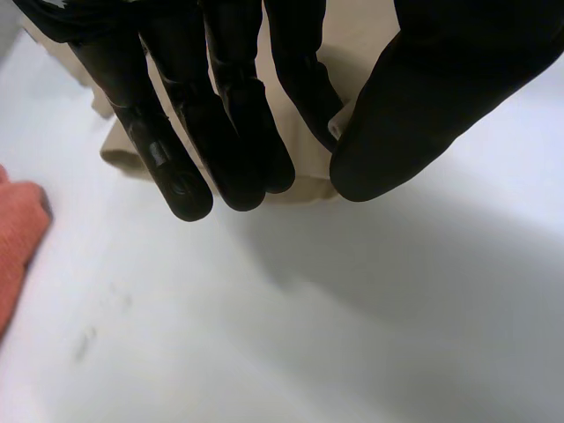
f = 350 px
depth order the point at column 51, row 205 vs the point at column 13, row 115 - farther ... The point at column 13, row 115.
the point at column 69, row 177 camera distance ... 331 mm.
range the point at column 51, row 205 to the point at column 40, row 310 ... 105 mm.
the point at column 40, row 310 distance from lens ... 271 mm.
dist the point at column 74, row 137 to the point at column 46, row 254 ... 127 mm.
